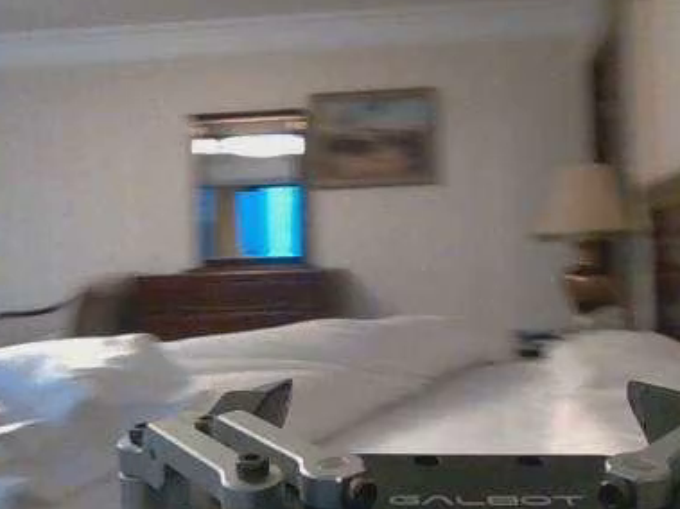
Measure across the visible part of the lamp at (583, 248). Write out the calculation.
Physical size ≈ 58.0 cm
Edge pixels: (568, 297), (610, 167)
Apparent size = √((610 − 568)² + (297 − 167)²) = 137 px
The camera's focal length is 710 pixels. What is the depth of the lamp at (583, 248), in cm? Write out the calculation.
Depth = focal length × physical size / apparent size = 710 × 58.0 / 137 = 300.6 cm
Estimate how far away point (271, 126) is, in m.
4.40
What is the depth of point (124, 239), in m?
4.49
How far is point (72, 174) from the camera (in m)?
4.53
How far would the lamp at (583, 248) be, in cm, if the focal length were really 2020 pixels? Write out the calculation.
Depth = focal length × physical size / apparent size = 2020 × 58.0 / 137 = 855.2 cm
